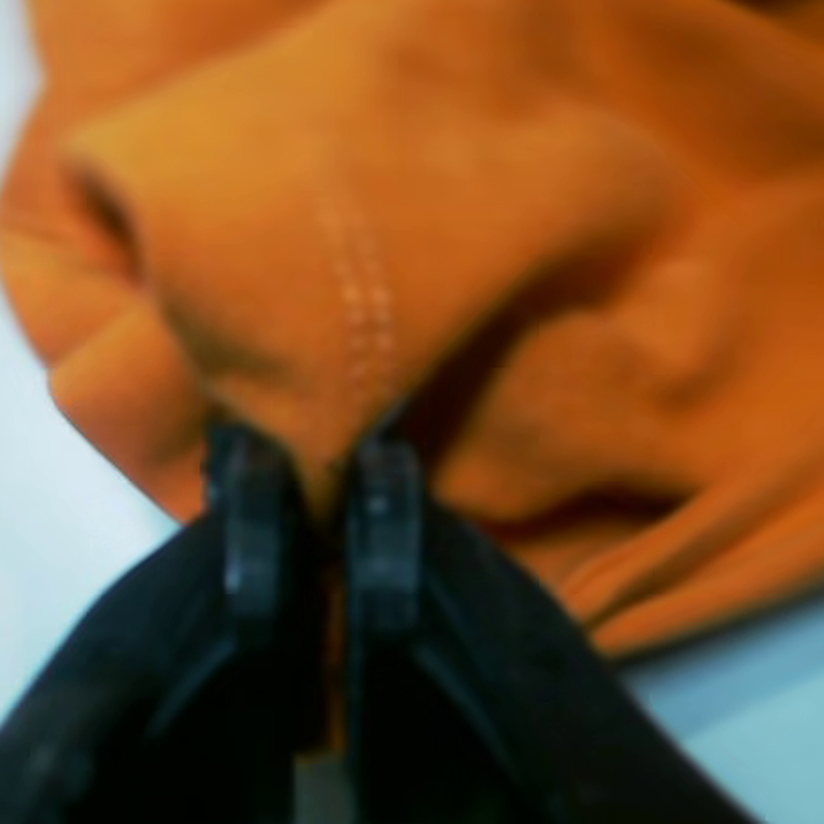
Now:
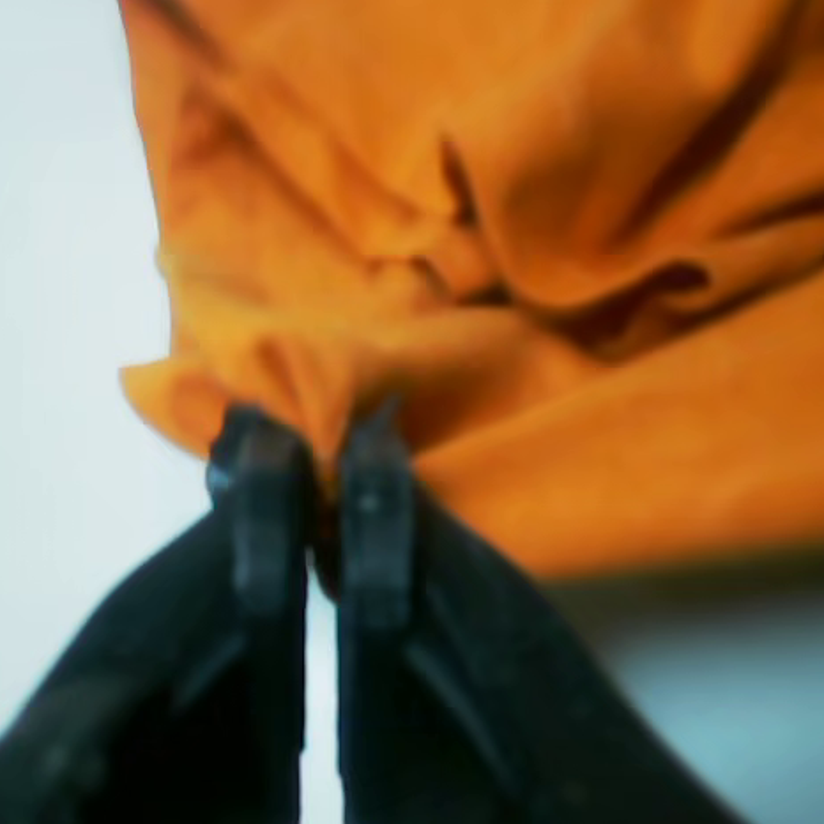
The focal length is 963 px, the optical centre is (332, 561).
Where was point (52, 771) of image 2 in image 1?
on the gripper
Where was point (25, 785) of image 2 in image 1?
on the gripper
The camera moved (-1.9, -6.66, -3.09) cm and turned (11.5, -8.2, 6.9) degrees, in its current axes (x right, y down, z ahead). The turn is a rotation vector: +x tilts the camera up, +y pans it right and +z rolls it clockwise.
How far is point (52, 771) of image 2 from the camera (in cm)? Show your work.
In image 1: it moves with the camera, so can't triangulate
Estimated depth ≈ 6.9 cm
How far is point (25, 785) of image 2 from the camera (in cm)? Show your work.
In image 1: it moves with the camera, so can't triangulate
Estimated depth ≈ 6.9 cm
